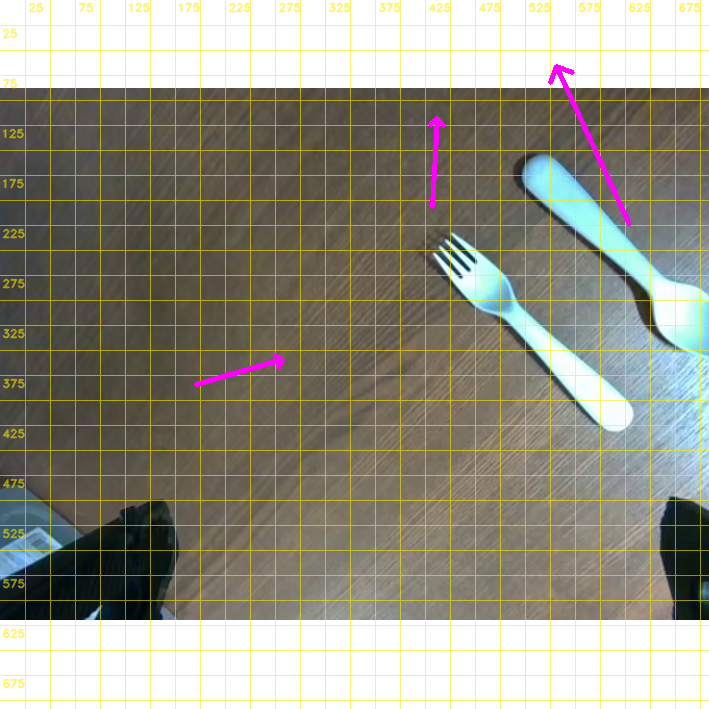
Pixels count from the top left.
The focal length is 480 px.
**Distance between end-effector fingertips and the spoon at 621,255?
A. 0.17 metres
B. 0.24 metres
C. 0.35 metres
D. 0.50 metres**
B

